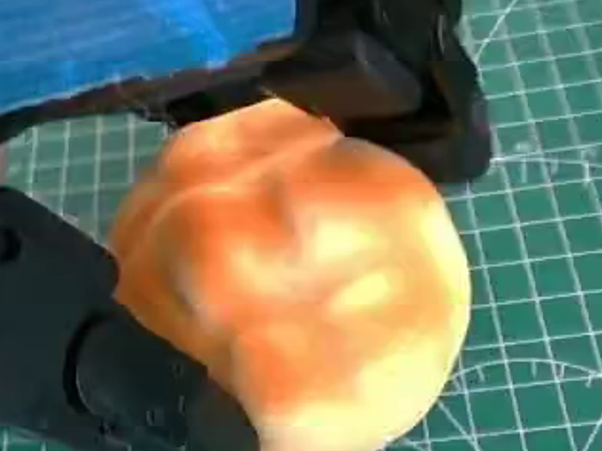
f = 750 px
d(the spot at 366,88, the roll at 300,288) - 25 mm.
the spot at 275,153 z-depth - 94 mm.
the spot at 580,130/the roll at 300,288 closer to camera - The roll at 300,288.
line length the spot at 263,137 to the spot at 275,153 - 4 mm.
